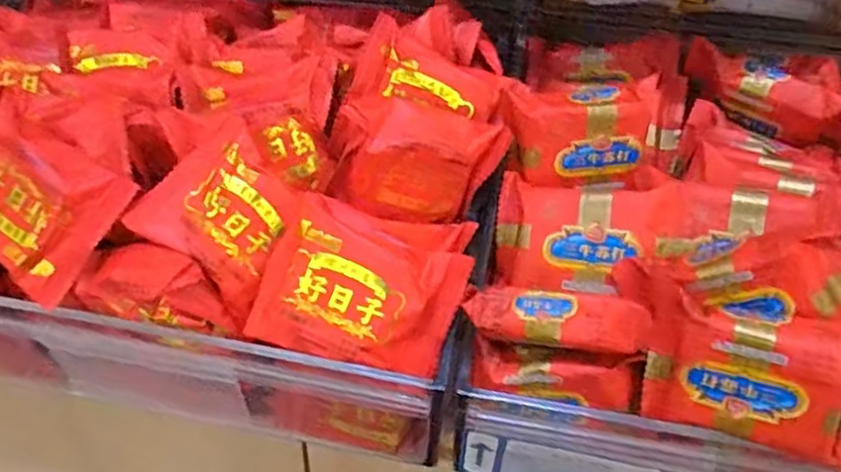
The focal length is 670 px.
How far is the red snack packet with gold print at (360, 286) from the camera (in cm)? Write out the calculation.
Edges: (267, 261), (462, 302)
Physical size ≈ 8.4 cm
Apparent size = √((462 − 267)² + (302 − 261)²) = 199 px
Depth = focal length × physical size ÷ apparent size = 670 × 8.4 ÷ 199 = 28.3 cm
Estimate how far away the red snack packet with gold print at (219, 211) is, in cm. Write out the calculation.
Edges: (122, 216), (245, 323)
Physical size ≈ 7.0 cm
Apparent size = √((245 − 122)² + (323 − 216)²) = 163 px
Depth = focal length × physical size ÷ apparent size = 670 × 7.0 ÷ 163 = 28.8 cm
